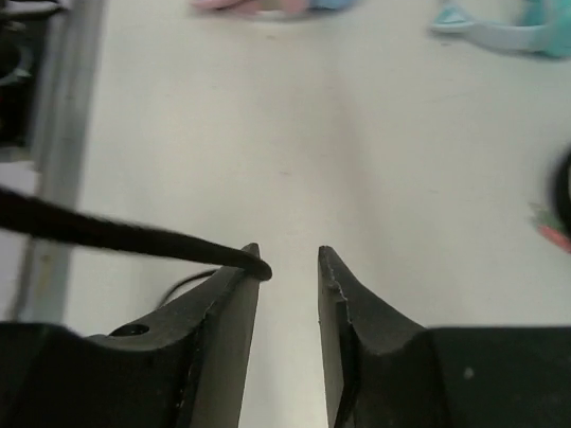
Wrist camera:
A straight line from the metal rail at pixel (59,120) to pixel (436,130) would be 41.3cm long.
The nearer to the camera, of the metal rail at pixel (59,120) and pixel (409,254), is pixel (409,254).
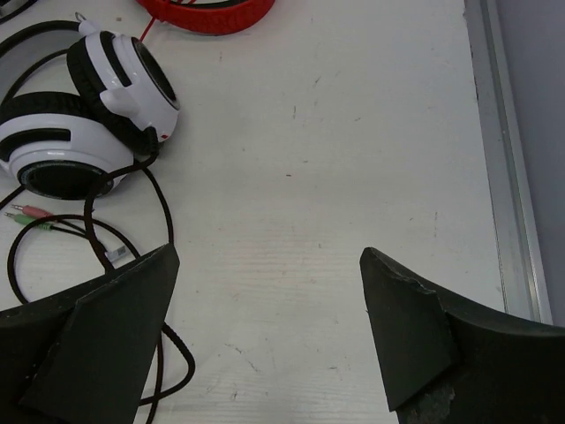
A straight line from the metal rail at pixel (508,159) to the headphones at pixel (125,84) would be 35.0cm long.
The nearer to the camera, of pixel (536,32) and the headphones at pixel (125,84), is the headphones at pixel (125,84).
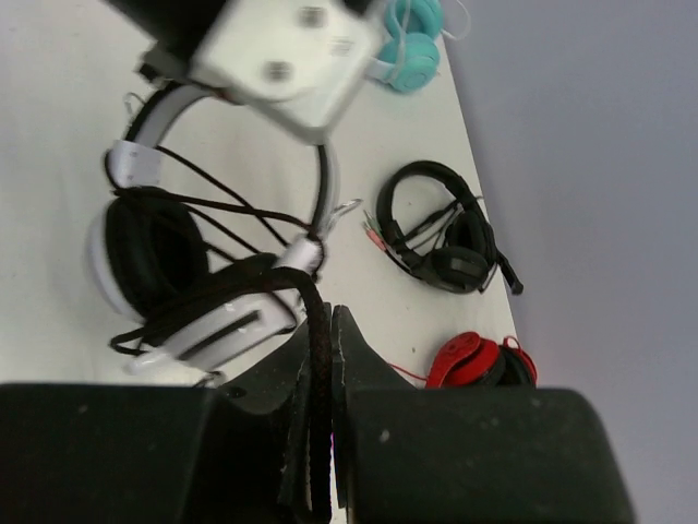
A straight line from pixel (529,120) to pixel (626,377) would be 38.6cm long.
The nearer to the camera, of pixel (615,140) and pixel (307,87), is pixel (307,87).
